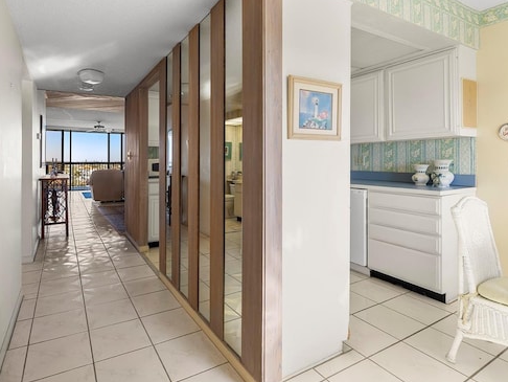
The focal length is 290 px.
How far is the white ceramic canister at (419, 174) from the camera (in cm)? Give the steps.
Endpoints: (420, 163), (420, 185)
Actual span ≈ 23.0 cm
Apparent span = 185 − 163 = 22 px
Depth = focal length × actual span / apparent span = 290 × 23.0 / 22 = 303.2 cm
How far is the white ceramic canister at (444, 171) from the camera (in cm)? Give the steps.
Endpoints: (442, 159), (442, 188)
Actual span ≈ 28.5 cm
Apparent span = 188 − 159 = 29 px
Depth = focal length × actual span / apparent span = 290 × 28.5 / 29 = 285.0 cm
